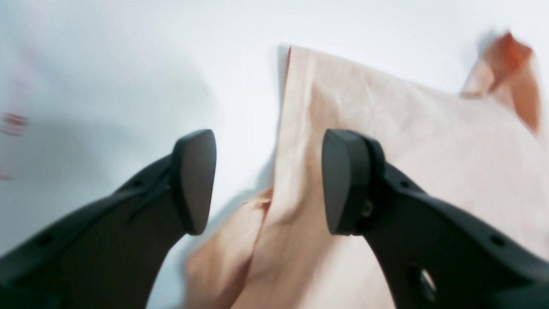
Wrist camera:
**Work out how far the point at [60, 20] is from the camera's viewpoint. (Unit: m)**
About 0.180 meters

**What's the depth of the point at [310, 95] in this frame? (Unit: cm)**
About 21.3 centimeters

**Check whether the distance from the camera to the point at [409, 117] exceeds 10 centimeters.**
Yes

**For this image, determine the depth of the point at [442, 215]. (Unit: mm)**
About 61 millimeters

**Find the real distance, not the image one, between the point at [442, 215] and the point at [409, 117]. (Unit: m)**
About 0.198 meters

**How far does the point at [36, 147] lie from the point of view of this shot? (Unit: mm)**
About 162 millimeters

